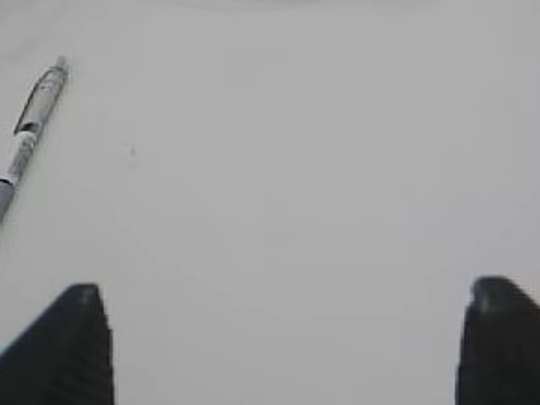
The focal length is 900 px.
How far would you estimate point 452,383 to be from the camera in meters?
0.40

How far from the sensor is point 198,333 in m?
0.43

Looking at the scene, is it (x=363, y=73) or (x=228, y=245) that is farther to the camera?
(x=363, y=73)

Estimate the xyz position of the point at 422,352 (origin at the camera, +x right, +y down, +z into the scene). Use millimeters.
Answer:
(67, 65, 405)

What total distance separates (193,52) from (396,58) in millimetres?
121

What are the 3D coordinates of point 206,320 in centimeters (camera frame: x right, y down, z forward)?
(-3.0, 5.5, 42.9)

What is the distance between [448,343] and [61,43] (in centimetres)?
30.1

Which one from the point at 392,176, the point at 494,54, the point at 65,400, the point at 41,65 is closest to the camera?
the point at 65,400

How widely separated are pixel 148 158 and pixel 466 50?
188 millimetres

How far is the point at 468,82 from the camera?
19.38 inches

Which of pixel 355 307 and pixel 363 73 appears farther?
pixel 363 73

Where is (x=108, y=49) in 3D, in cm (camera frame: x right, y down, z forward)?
(-9.8, -9.3, 54.7)

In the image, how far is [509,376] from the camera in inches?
3.90

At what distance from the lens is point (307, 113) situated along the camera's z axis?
19.48 inches

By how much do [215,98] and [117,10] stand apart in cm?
10.7

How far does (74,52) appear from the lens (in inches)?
21.62

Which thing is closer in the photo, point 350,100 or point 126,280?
point 126,280

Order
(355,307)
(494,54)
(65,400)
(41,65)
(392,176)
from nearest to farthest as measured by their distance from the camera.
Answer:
(65,400) < (355,307) < (392,176) < (494,54) < (41,65)

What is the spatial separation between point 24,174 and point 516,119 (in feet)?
0.87

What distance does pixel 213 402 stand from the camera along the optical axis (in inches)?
15.96

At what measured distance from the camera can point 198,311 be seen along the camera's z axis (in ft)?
1.42

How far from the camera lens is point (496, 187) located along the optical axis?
449 mm

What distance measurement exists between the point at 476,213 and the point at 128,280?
0.564 feet
